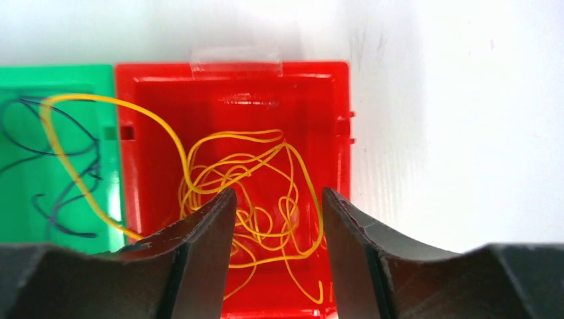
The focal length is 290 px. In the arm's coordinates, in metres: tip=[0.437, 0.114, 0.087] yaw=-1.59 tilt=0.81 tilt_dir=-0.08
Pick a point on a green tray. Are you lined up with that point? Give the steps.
Green tray: at (36, 181)
Where the gripper would land if it went straight down: (272, 174)
Gap right in the picture: about -0.177 m
Gap up in the picture: about -0.002 m
Picture right, in the arm's axes = (cos(yaw), sin(yaw)) = (cos(-1.59), sin(-1.59)) = (-0.019, -1.000)
Picture up, in the arm's axes = (-sin(yaw), cos(yaw)) = (1.000, -0.019)
Move = gap right * picture right + gap up * picture up = -0.177 * (-0.019, -1.000) + (-0.002) * (1.000, -0.019) = (0.001, 0.177) m
Goal = tip + move = (0.437, 0.114) + (0.001, 0.177) = (0.438, 0.291) m
Distance to move = sqrt(0.001^2 + 0.177^2) = 0.177 m
Lined up (within 0.02 m)? 0.177 >= 0.02, so no
